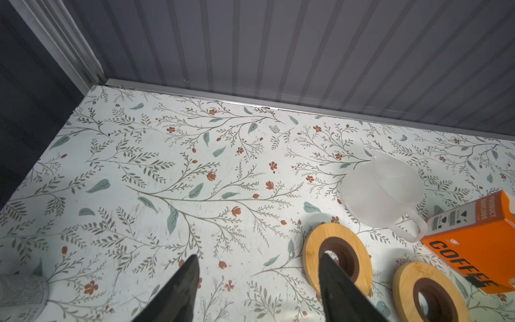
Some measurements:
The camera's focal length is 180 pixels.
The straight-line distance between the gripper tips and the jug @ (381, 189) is 24.4 cm.
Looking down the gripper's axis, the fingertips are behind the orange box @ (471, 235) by 12.0 cm.
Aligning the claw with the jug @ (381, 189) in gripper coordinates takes 18.1 cm to the right and 6.3 cm down.
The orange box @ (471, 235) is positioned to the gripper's right.
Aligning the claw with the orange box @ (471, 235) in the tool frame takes 30.5 cm to the right and 11.5 cm down.
